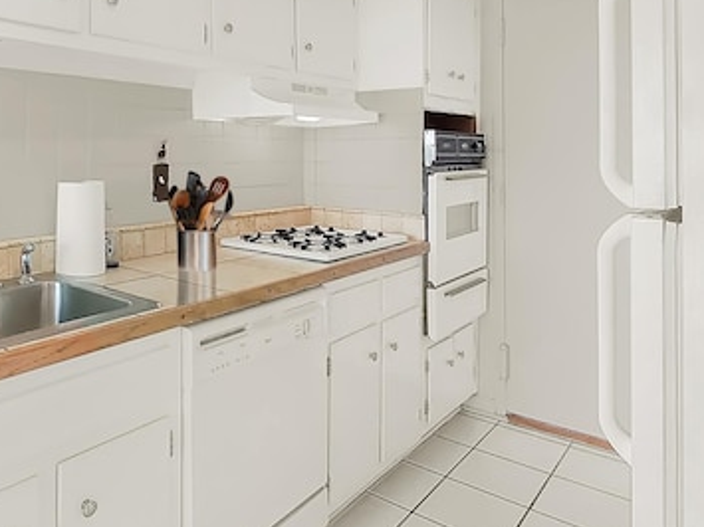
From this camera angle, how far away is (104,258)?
1.78m

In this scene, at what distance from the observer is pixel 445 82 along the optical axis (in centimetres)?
277

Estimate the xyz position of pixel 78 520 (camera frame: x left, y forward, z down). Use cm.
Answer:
(59, 120, 56)

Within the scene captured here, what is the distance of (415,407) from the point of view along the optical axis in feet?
8.69

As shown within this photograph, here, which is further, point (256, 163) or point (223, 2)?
point (256, 163)

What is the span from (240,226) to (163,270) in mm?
773

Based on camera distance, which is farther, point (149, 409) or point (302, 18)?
point (302, 18)

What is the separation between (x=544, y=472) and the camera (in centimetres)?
278

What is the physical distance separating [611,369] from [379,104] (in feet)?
6.26

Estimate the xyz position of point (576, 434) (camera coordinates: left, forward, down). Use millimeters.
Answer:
(-1033, 3100, 810)

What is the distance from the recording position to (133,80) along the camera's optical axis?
1.97 meters

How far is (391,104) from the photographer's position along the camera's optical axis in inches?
109

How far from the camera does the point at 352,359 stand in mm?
2168

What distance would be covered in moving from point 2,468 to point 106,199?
1136mm

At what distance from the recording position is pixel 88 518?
1.22m

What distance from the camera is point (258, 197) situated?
2.76 meters

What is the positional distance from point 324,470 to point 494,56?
7.11 ft

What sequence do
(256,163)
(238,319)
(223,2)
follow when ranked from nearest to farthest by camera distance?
(238,319) → (223,2) → (256,163)

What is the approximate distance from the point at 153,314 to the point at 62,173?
0.79 metres

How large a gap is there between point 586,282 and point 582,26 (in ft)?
3.87

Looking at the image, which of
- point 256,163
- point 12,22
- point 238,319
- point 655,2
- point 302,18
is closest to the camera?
point 655,2

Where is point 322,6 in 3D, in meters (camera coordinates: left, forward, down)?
(0.13, 2.42, -1.08)

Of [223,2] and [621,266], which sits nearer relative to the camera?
[223,2]
